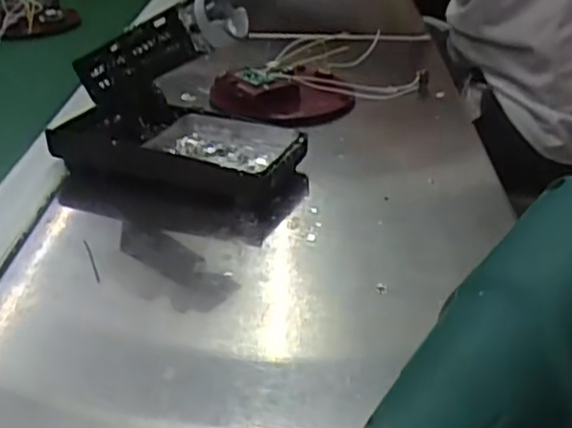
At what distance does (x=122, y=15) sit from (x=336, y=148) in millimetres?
713

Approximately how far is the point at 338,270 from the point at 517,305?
0.250 metres

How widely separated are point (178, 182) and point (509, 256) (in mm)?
340

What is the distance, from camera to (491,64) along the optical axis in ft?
3.336

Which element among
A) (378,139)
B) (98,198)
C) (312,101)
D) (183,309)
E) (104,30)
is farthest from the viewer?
(104,30)

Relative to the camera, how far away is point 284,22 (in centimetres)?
120.3

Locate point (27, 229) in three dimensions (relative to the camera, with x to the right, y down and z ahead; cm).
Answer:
(-15.7, 1.0, 43.5)

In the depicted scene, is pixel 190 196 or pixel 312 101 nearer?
pixel 190 196

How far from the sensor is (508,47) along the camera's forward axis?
3.215 feet

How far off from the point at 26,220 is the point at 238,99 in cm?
21.7

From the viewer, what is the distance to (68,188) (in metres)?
0.510

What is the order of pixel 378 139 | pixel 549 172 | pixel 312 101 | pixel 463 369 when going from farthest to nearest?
pixel 549 172 > pixel 378 139 > pixel 312 101 > pixel 463 369

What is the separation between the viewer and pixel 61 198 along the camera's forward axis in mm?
516

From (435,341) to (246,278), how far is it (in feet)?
0.794

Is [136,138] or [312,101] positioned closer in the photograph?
[136,138]

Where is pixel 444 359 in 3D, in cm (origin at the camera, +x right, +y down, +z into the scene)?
(3.3, 3.0, 14.6)

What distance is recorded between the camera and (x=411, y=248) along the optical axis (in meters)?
0.409

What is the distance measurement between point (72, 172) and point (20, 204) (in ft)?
0.187

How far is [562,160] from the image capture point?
103.1 centimetres

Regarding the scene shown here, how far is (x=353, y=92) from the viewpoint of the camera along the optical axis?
24.67 inches

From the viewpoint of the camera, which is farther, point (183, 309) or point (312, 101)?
point (312, 101)

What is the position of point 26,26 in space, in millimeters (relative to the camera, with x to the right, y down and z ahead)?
(-293, -213, 808)

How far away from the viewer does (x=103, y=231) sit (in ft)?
1.433
